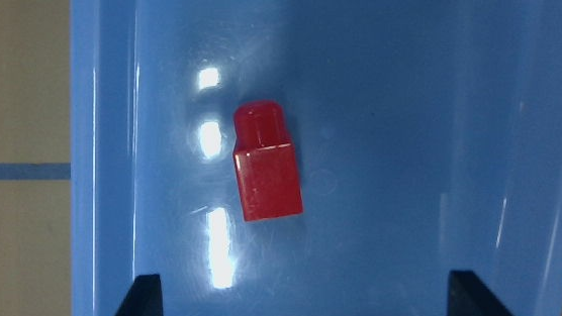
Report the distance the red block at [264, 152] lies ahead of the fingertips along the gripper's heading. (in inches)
The red block at [264, 152]: 2.9 inches.

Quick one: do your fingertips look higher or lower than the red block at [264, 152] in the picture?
In the picture, the fingertips appear lower than the red block at [264, 152].

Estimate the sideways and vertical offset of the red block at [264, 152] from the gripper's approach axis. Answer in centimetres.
It's 1.4 centimetres left and 3.0 centimetres up.

